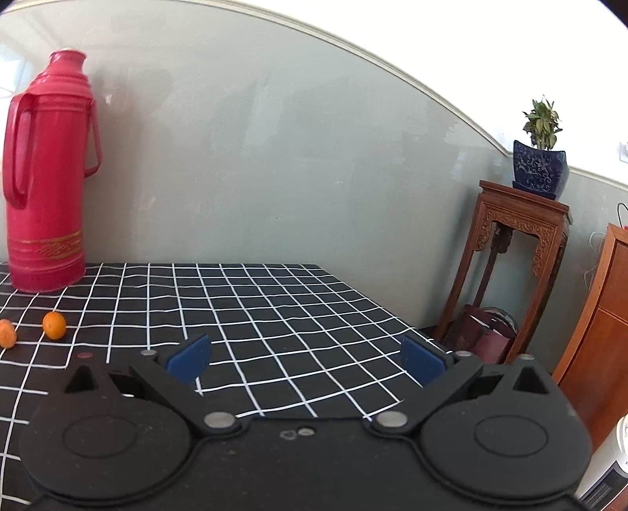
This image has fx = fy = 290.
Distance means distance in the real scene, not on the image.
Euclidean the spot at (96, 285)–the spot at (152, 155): 24.9cm
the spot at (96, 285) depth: 36.3cm
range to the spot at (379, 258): 80.0cm
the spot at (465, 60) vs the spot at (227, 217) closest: the spot at (227, 217)
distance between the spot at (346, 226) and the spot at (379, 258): 16.0cm
